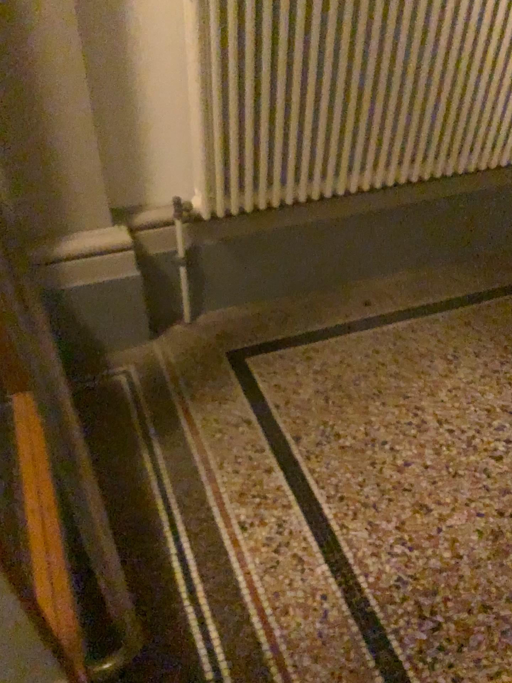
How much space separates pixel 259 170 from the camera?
1.74 m

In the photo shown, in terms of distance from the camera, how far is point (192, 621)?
1272 millimetres

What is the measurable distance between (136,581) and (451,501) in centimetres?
82

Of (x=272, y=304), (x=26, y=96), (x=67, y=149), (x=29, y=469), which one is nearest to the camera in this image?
(x=29, y=469)

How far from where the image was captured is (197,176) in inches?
69.9

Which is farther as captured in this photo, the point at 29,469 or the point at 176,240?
the point at 176,240

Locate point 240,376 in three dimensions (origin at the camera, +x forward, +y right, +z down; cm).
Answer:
(185, -5, 14)

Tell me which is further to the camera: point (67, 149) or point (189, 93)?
point (189, 93)

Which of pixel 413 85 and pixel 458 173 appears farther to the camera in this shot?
pixel 458 173

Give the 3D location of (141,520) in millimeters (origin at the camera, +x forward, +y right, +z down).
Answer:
(1449, -287, 470)

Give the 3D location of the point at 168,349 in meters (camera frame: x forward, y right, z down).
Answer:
(1.94, -0.29, 0.05)

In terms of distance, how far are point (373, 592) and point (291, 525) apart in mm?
248

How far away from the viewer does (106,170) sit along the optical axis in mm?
1670

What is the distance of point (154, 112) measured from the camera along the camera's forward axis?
163 centimetres

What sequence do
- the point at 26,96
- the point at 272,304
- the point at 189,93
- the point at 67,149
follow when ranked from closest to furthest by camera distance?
the point at 26,96 → the point at 67,149 → the point at 189,93 → the point at 272,304

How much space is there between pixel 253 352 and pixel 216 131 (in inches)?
28.3

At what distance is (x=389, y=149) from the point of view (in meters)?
1.84

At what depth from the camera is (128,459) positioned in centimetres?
159

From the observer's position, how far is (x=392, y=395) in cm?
180

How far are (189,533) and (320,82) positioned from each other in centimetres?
127

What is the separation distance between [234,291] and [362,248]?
52cm

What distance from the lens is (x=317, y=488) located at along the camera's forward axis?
154cm

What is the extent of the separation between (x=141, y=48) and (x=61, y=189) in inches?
16.9
